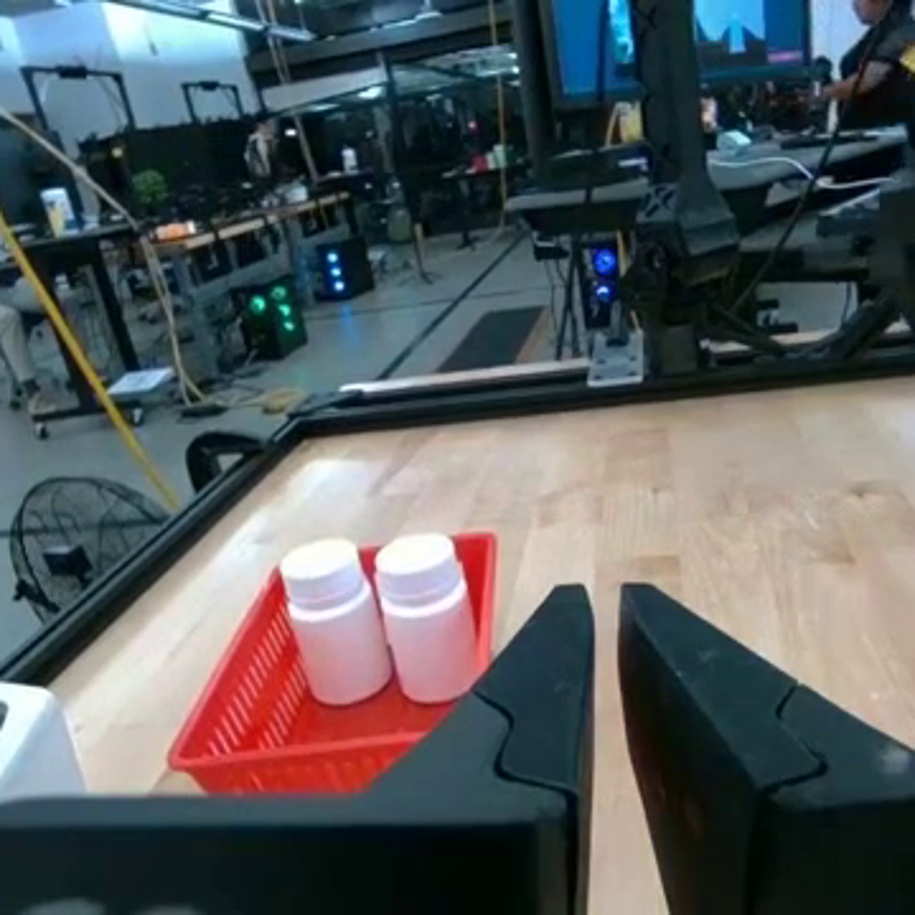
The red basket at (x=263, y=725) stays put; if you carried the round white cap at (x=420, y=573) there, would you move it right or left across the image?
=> left
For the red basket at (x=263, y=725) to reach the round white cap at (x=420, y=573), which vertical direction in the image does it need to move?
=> up
